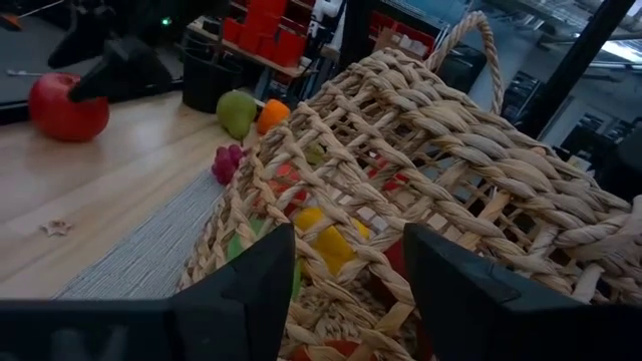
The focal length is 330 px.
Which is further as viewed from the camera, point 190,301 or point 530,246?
point 530,246

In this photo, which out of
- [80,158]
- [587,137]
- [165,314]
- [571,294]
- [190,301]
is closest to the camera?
[165,314]

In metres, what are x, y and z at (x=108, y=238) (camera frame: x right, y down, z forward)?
(-0.200, 0.053, 0.299)

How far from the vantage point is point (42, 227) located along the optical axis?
0.28 meters

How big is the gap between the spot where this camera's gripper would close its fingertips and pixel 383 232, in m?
0.04

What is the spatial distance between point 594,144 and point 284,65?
353.7 cm

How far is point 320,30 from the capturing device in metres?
2.94

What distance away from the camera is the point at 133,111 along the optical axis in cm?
55.6

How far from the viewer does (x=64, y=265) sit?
257 mm

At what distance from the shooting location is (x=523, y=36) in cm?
371.2

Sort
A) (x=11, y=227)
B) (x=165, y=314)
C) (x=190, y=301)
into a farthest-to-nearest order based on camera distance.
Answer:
1. (x=11, y=227)
2. (x=190, y=301)
3. (x=165, y=314)

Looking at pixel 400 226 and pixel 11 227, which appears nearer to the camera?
pixel 400 226

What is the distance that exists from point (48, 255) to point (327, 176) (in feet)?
0.83

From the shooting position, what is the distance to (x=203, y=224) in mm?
371

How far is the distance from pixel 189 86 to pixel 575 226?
0.71 m

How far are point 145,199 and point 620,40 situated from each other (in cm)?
483.8

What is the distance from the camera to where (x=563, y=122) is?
149.90 inches

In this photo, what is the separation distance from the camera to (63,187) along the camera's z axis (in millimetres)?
334

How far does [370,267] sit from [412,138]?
0.214 ft

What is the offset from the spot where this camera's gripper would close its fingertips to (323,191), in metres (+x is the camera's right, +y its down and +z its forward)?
(-0.010, -0.014, 0.047)

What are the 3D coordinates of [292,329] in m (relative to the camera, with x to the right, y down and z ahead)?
(-0.013, 0.063, 0.137)

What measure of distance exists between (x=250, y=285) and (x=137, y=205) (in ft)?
1.14

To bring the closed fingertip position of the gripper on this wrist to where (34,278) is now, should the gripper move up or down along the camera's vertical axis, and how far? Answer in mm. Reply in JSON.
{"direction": "down", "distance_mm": 54}

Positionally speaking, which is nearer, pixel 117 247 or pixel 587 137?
pixel 117 247

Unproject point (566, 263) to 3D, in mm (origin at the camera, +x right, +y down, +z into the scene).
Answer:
(95, 32, 126)

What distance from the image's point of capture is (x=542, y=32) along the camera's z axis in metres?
3.63

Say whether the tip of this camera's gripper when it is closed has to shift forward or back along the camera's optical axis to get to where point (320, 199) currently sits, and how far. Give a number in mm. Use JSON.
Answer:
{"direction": "forward", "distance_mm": 46}
